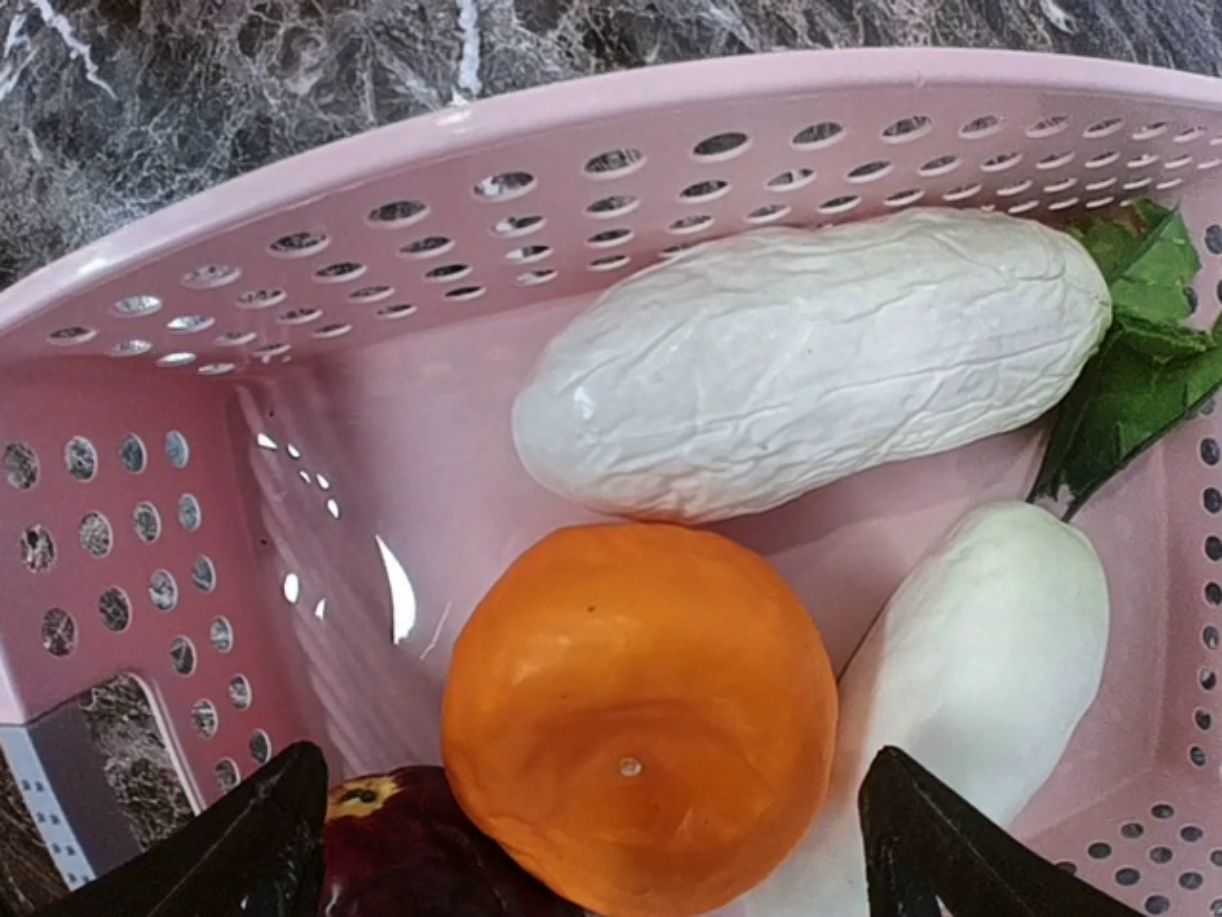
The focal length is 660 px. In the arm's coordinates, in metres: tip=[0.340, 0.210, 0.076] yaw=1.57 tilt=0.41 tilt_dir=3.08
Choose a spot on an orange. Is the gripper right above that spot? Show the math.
Orange: at (638, 715)
Spot straight below the gripper: (594, 762)
Gap right in the image ≈ 0.007 m
Gap up in the image ≈ 0.011 m
Image right, in the arm's axes = (cos(yaw), sin(yaw)) = (cos(1.57), sin(1.57)) = (0.001, 1.000)
Image up, in the arm's axes = (-sin(yaw), cos(yaw)) = (-1.000, 0.001)
Move = gap right × image right + gap up × image up = 0.007 × (0.001, 1.000) + 0.011 × (-1.000, 0.001) = (-0.011, 0.007) m
Target = tip + move = (0.340, 0.210) + (-0.011, 0.007) = (0.329, 0.217) m
Length of the move = √((-0.011)² + 0.007²) = 0.013 m
Lined up (within 0.02 m)? 0.013 < 0.02, so yes
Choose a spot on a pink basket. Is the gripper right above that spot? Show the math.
Pink basket: at (260, 386)
Spot straight below the gripper: (594, 762)
Gap right in the image ≈ -0.082 m
Gap up in the image ≈ 0.069 m
Image right, in the arm's axes = (cos(yaw), sin(yaw)) = (cos(1.57), sin(1.57)) = (0.001, 1.000)
Image up, in the arm's axes = (-sin(yaw), cos(yaw)) = (-1.000, 0.001)
Move = gap right × image right + gap up × image up = -0.082 × (0.001, 1.000) + 0.069 × (-1.000, 0.001) = (-0.069, -0.082) m
Target = tip + move = (0.340, 0.210) + (-0.069, -0.082) = (0.271, 0.128) m
Length of the move = √((-0.069)² + (-0.082)²) = 0.107 m
Lined up (within 0.02 m)? 0.107 ≥ 0.02, so no
